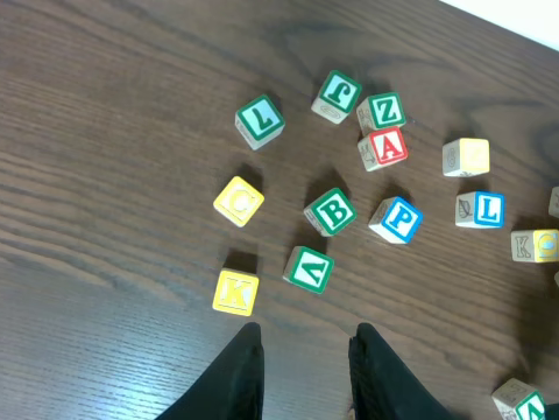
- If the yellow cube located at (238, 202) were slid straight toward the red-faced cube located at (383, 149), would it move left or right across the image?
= right
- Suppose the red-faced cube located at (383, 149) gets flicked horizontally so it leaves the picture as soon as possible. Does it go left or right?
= right
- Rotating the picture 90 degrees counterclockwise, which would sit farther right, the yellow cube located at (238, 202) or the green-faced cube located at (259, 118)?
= the yellow cube
